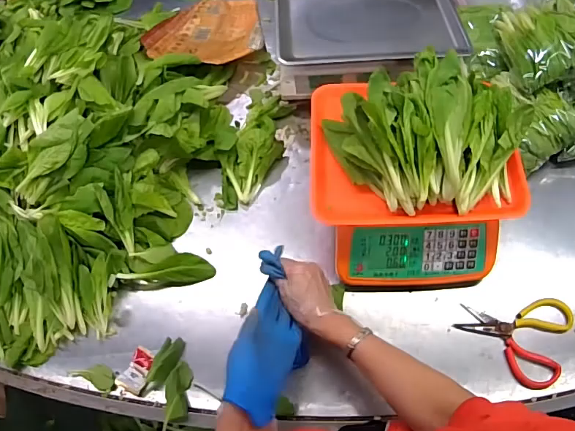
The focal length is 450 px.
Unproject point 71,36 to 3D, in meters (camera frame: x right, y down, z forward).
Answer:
(-0.400, -0.325, 0.717)

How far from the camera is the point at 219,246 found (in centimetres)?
69.5

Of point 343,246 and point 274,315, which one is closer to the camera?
point 274,315

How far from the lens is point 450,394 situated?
1.407ft

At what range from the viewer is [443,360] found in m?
0.585

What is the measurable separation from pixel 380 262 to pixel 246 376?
0.851 feet

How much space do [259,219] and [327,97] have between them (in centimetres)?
21.8

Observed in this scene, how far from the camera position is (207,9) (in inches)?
36.81

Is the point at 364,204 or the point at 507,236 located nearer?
the point at 364,204

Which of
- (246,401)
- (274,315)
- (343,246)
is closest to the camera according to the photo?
(246,401)

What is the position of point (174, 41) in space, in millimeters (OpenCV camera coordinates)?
(-238, -366, 882)

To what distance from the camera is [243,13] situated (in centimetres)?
90.7

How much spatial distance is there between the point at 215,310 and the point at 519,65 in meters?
0.629

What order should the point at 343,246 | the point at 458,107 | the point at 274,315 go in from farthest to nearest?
the point at 343,246 → the point at 274,315 → the point at 458,107

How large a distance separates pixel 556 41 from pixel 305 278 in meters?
0.562

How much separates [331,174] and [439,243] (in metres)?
0.180

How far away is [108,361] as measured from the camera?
0.625 metres

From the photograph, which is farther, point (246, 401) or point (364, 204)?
point (364, 204)

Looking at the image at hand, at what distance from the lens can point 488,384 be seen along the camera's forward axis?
1.832 ft

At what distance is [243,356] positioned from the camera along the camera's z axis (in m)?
0.463

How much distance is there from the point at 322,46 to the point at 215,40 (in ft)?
0.888

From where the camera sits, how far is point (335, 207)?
0.584m

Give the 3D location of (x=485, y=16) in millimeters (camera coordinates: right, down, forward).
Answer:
(406, -381, 772)
